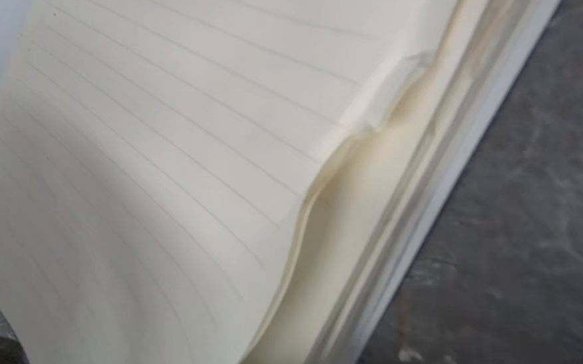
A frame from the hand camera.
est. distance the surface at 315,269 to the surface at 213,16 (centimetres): 7
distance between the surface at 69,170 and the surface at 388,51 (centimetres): 12
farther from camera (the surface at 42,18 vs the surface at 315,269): surface at 42,18
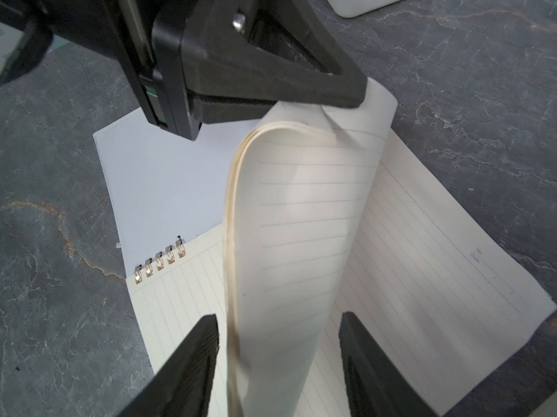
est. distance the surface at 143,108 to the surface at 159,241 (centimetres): 13
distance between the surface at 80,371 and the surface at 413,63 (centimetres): 42
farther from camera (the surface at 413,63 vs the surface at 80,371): surface at 413,63
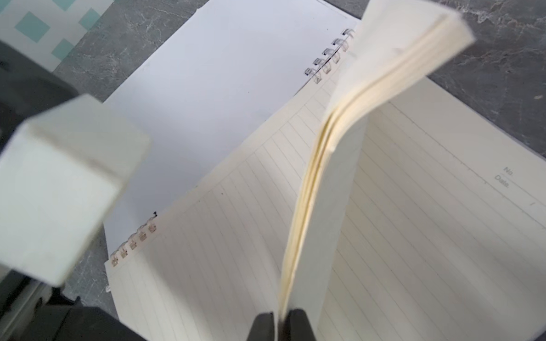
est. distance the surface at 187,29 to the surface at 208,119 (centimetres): 12
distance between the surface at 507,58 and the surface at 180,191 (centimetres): 23
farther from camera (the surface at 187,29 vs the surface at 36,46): surface at 36,46
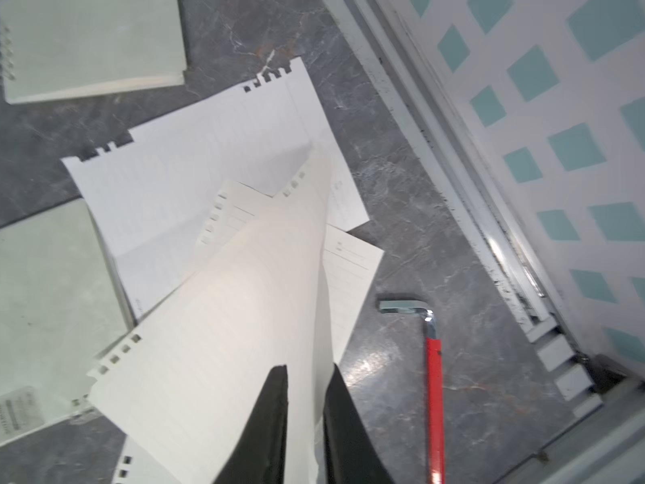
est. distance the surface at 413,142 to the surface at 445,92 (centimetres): 7
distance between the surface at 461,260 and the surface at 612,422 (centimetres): 18
